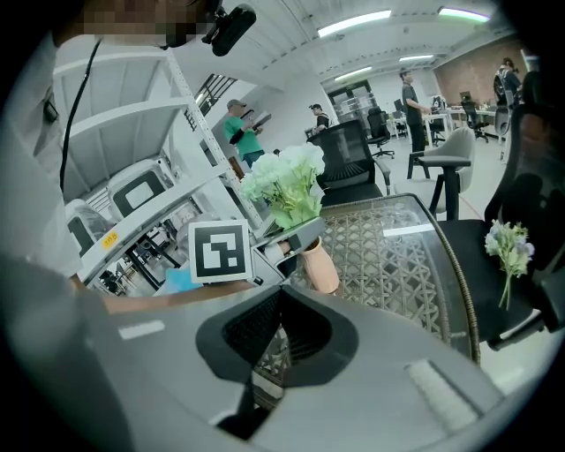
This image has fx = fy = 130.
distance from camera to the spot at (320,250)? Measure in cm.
Somewhere near 21.8 centimeters.
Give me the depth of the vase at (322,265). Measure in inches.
9.0 inches from the camera.
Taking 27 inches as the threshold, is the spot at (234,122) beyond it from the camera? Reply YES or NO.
YES
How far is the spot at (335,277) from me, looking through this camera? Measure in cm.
Maybe 24.5 centimeters.
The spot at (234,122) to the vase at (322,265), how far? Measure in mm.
Close to 2052 millimeters.
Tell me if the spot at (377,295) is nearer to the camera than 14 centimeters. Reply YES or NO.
NO
